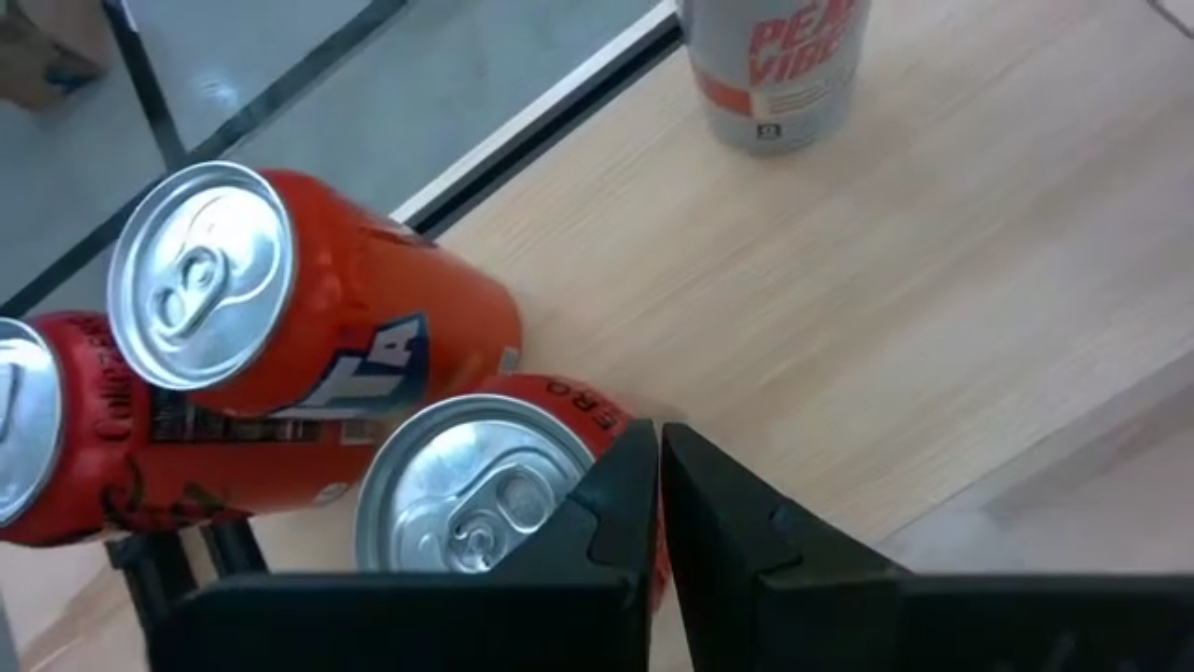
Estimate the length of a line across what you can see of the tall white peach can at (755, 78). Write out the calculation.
Actual span ≈ 4.9 cm
Endpoints: (696, 78), (851, 78)
Apparent span = 851 - 696 = 155 px
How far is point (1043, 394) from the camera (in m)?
0.195
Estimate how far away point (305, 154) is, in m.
1.415
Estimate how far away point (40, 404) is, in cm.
14.5
